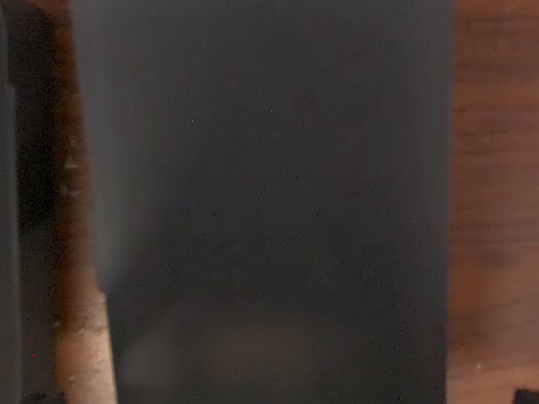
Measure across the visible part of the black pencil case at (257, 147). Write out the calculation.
True span ≈ 7.0 cm
Opposite edges: (85, 147), (450, 147)
Apparent span = 450 - 85 = 365 px
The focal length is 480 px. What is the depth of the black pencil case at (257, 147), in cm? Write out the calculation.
Depth = focal length * true span / apparent span = 480 * 7.0 / 365 = 9.2 cm
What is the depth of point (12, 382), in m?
0.107
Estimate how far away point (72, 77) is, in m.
0.118
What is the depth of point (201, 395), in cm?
10.0
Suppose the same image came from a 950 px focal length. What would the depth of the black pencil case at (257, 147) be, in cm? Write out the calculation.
Depth = focal length * true span / apparent span = 950 * 7.0 / 365 = 18.2 cm
